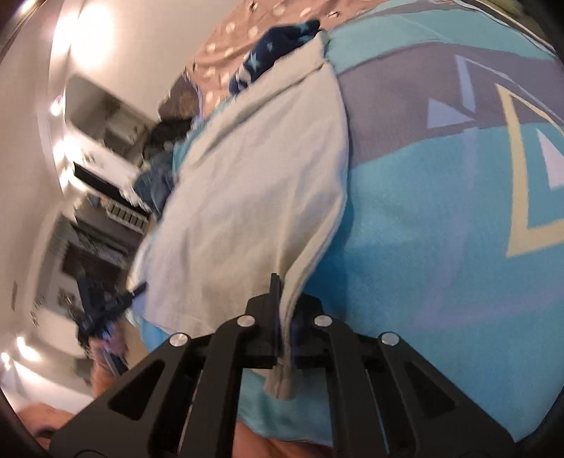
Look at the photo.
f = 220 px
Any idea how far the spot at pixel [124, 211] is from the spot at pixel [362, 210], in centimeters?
467.8
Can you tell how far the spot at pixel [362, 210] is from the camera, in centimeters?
11.8
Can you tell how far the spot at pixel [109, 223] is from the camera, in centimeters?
339.3
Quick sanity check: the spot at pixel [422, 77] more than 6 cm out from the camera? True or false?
true
